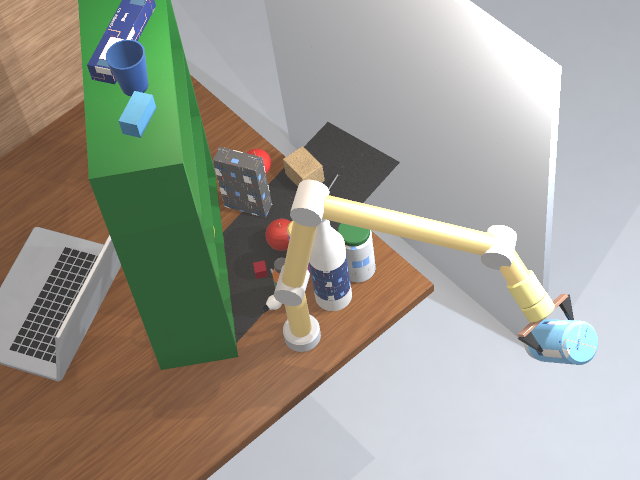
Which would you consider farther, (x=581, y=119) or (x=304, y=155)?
(x=581, y=119)

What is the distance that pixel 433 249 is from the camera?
12.448 ft

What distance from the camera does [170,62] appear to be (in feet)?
8.410

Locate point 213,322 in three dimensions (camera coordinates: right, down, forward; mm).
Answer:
(-206, 159, 2850)

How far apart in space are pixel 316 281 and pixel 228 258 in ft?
0.841

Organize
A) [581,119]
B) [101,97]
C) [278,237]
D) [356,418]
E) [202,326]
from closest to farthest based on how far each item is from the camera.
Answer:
[101,97], [202,326], [278,237], [356,418], [581,119]

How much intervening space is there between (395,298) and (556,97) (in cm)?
52.1

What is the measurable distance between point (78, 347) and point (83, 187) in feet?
1.344

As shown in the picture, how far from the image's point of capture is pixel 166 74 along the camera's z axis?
2549 mm

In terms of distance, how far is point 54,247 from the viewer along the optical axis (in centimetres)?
315.0

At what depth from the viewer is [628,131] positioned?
4044 mm

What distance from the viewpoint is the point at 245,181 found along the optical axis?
3063 mm

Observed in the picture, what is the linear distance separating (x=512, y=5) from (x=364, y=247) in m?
1.642

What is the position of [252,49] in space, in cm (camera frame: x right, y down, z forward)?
(-19.9, -56.0, 434.4)

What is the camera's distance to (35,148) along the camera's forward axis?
3.324 metres

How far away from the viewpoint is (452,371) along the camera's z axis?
3.680 m

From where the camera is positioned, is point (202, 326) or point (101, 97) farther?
point (202, 326)
